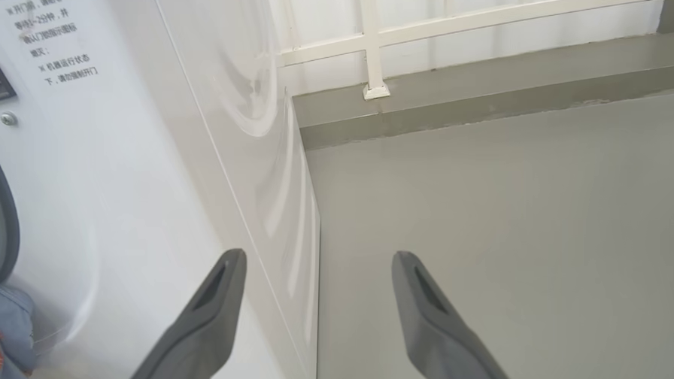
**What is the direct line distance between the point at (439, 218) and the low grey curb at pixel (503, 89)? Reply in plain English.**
I'd say 45.9 centimeters.

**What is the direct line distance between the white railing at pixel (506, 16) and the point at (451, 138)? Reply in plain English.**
I'd say 31.0 centimeters.

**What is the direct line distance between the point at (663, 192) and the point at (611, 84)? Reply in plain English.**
I'd say 38.9 centimeters.

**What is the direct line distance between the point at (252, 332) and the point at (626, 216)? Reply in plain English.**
I'd say 65.7 centimeters.

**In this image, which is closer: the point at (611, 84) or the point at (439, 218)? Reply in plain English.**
Should be the point at (439, 218).

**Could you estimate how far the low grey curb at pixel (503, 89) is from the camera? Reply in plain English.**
Somewhere near 97.4 centimeters.

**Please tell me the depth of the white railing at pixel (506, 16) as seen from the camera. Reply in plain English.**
I'd estimate 91.7 centimeters.

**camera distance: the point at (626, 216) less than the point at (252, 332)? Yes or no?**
No

